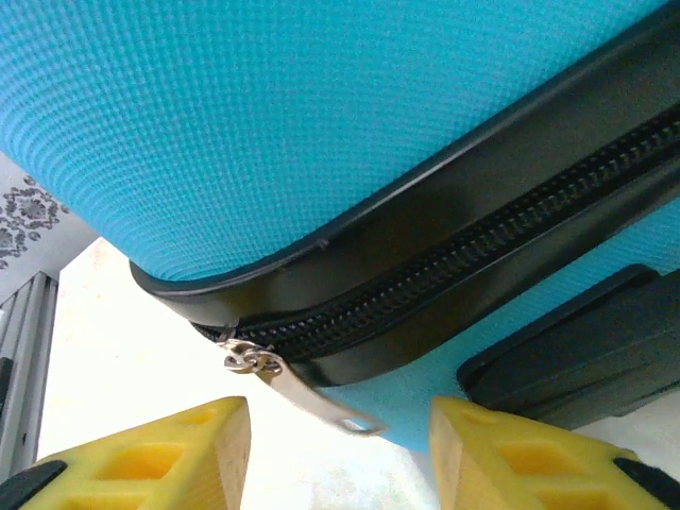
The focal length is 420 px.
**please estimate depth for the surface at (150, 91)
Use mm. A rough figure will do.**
50

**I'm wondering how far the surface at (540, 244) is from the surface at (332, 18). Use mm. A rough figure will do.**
46

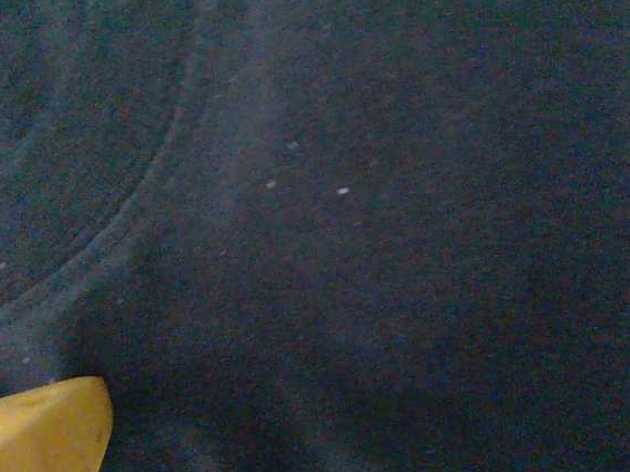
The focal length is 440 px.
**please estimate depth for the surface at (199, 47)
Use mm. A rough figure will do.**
87

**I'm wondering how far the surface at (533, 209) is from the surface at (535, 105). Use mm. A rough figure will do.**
18

